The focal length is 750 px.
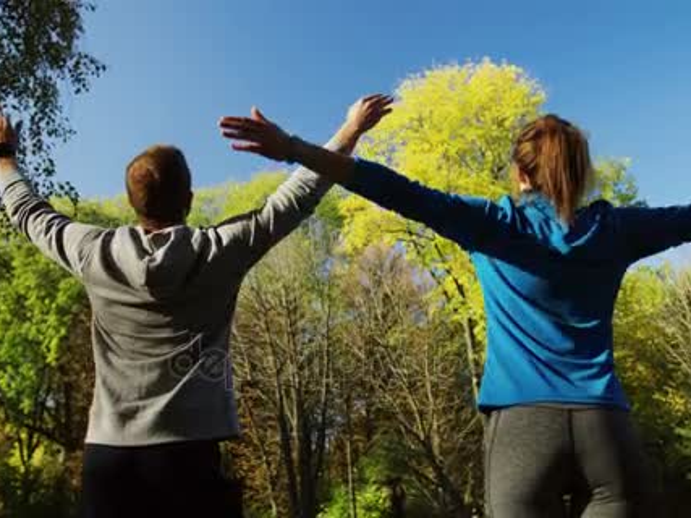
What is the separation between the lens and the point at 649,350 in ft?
94.7

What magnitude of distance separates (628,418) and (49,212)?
2136mm

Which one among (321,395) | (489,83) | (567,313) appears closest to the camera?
(567,313)

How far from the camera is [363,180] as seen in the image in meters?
2.23

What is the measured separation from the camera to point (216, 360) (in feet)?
8.12

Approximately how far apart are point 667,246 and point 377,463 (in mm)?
26671

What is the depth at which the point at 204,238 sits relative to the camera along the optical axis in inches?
97.3

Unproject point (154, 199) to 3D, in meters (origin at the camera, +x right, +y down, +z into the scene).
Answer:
(-0.65, -0.20, 2.54)

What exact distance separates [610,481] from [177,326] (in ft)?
4.51

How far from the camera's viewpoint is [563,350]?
2.24m

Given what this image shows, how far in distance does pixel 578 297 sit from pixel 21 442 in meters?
31.3

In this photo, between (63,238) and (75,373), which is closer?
(63,238)

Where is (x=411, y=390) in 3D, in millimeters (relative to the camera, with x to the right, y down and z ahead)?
(2108, 4195, 24038)

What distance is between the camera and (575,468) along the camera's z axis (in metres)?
2.09

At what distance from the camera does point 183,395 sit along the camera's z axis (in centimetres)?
239

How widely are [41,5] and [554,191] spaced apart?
411 inches

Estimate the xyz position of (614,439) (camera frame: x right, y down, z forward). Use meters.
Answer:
(0.74, 0.50, 2.09)

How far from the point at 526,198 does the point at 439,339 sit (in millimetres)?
23136

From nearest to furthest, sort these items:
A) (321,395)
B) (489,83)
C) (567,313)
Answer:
(567,313), (489,83), (321,395)

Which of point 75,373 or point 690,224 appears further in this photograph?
point 75,373

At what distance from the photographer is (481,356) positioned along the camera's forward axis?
20573 millimetres

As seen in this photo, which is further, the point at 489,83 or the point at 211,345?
the point at 489,83

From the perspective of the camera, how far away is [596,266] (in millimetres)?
2323
